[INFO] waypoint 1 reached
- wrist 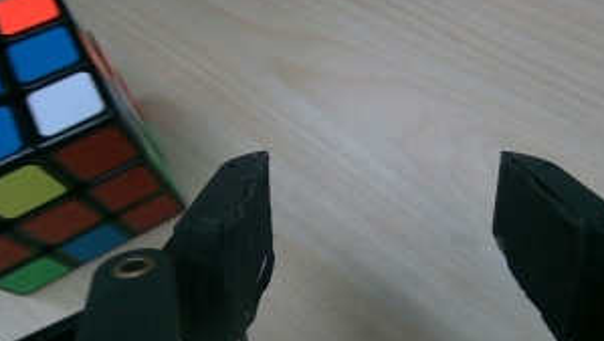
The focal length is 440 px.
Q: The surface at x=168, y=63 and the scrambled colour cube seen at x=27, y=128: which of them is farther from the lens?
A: Measured from the camera, the farther of the surface at x=168, y=63 and the scrambled colour cube seen at x=27, y=128 is the surface at x=168, y=63.
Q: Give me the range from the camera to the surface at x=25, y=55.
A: The surface at x=25, y=55 sits 116 mm from the camera.
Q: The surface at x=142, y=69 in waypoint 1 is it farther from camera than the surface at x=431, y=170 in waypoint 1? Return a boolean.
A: True
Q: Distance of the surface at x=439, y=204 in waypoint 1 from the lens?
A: By my estimate, the surface at x=439, y=204 in waypoint 1 is 148 mm from the camera.
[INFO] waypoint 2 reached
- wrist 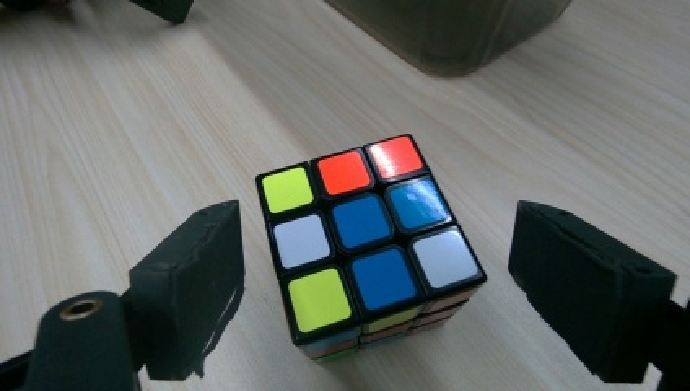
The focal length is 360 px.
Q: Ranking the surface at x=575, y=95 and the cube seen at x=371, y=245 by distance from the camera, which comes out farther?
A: In terms of distance to the camera, between the surface at x=575, y=95 and the cube seen at x=371, y=245 the larger belongs to the surface at x=575, y=95.
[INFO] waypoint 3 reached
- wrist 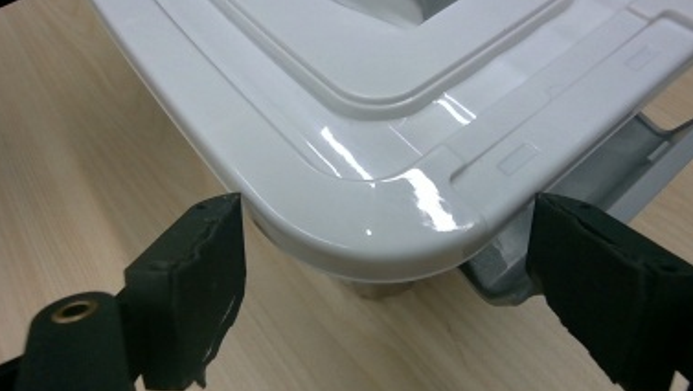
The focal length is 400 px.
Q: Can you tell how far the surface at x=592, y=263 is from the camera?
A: Seen from the camera, the surface at x=592, y=263 lies at a depth of 72 mm.
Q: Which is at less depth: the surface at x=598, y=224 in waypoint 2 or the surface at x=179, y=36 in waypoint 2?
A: When the surface at x=598, y=224 in waypoint 2 and the surface at x=179, y=36 in waypoint 2 are compared by distance to the camera, the closer is the surface at x=598, y=224 in waypoint 2.
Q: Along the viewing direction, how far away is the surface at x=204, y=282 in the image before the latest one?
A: The depth of the surface at x=204, y=282 in the image before the latest one is 73 mm.
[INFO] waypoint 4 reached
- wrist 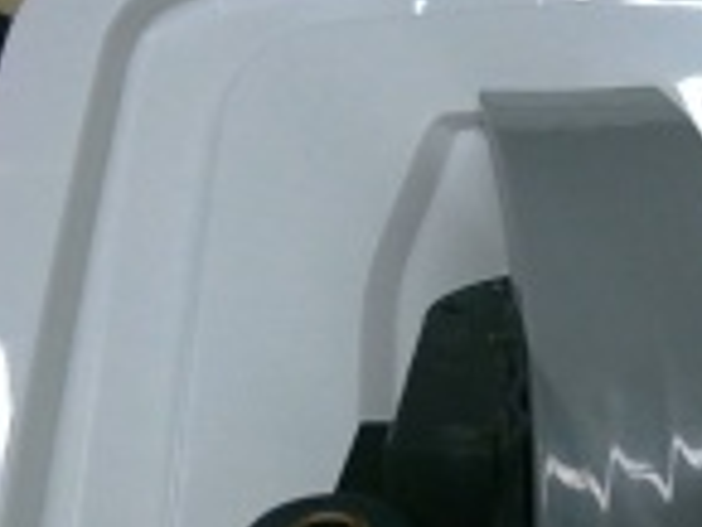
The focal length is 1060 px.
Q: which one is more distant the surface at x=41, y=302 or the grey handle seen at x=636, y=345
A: Given the surface at x=41, y=302 and the grey handle seen at x=636, y=345, the farther one from the lens is the surface at x=41, y=302.
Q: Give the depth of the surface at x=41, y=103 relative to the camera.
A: In this image, the depth of the surface at x=41, y=103 is roughly 175 mm.
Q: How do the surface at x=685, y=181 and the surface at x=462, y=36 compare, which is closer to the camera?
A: The surface at x=685, y=181 and the surface at x=462, y=36 differ in depth, and the closer of them is the surface at x=685, y=181.
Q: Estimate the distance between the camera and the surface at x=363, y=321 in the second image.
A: In camera coordinates, the surface at x=363, y=321 in the second image has a depth of 93 mm.
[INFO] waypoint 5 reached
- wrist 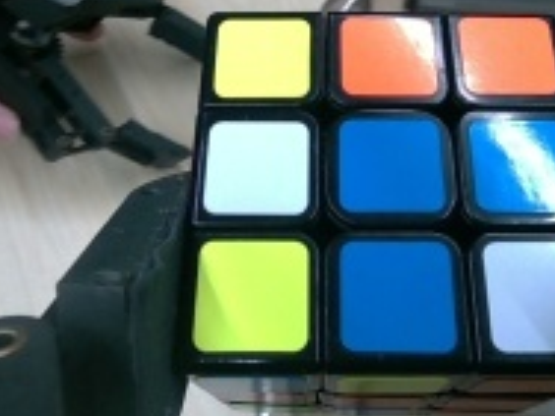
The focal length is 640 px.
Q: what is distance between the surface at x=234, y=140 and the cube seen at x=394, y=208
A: Straight-line distance, the surface at x=234, y=140 to the cube seen at x=394, y=208: 25 mm.
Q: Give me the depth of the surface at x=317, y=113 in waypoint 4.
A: The distance from the camera to the surface at x=317, y=113 in waypoint 4 is 171 mm.
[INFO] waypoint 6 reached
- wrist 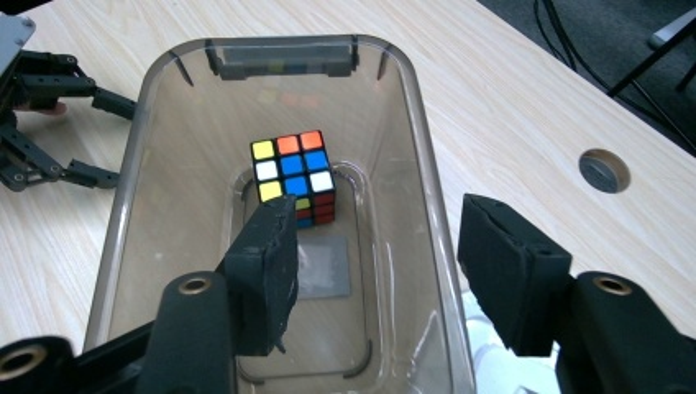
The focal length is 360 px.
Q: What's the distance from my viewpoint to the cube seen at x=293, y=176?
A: In camera coordinates, the cube seen at x=293, y=176 has a depth of 262 mm.
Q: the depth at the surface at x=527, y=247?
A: The surface at x=527, y=247 has a depth from the camera of 72 mm.
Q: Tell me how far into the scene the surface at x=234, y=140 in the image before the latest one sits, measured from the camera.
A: The camera's distance to the surface at x=234, y=140 in the image before the latest one comes out to 94 mm.
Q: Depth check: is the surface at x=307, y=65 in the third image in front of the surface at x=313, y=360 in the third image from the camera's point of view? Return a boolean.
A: True
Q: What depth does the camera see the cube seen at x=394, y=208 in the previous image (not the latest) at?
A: The cube seen at x=394, y=208 in the previous image (not the latest) has a depth from the camera of 89 mm.
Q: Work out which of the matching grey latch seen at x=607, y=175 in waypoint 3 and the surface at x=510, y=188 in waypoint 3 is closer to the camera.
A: The matching grey latch seen at x=607, y=175 in waypoint 3 and the surface at x=510, y=188 in waypoint 3 differ in depth, and the closer of them is the surface at x=510, y=188 in waypoint 3.
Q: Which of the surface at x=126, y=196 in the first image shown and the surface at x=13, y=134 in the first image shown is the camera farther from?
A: Ranking the surface at x=126, y=196 in the first image shown and the surface at x=13, y=134 in the first image shown by depth, the farther comes out as the surface at x=126, y=196 in the first image shown.
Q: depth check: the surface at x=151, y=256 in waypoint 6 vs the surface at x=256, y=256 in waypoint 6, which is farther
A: Of the surface at x=151, y=256 in waypoint 6 and the surface at x=256, y=256 in waypoint 6, the camera is farther from the surface at x=151, y=256 in waypoint 6.
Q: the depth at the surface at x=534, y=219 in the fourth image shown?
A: The surface at x=534, y=219 in the fourth image shown is at a depth of 96 mm.
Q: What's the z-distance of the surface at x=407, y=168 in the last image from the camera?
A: The surface at x=407, y=168 in the last image is at a depth of 210 mm.
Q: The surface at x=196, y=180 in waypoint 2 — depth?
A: The depth of the surface at x=196, y=180 in waypoint 2 is 186 mm.
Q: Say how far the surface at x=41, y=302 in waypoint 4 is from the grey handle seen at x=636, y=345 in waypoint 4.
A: The surface at x=41, y=302 in waypoint 4 and the grey handle seen at x=636, y=345 in waypoint 4 sit about 89 mm from each other.
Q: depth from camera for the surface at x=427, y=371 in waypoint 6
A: The surface at x=427, y=371 in waypoint 6 has a depth from the camera of 175 mm.
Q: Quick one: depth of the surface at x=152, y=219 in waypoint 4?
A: Seen from the camera, the surface at x=152, y=219 in waypoint 4 lies at a depth of 169 mm.
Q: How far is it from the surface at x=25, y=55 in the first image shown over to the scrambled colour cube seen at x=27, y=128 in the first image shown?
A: A straight line from the surface at x=25, y=55 in the first image shown to the scrambled colour cube seen at x=27, y=128 in the first image shown would be 23 mm long.
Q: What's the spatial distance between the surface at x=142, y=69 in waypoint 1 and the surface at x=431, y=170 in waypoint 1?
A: The straight-line distance between the surface at x=142, y=69 in waypoint 1 and the surface at x=431, y=170 in waypoint 1 is 123 mm.
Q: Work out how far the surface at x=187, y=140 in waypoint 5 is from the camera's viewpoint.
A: The camera is separated from the surface at x=187, y=140 in waypoint 5 by 365 mm.
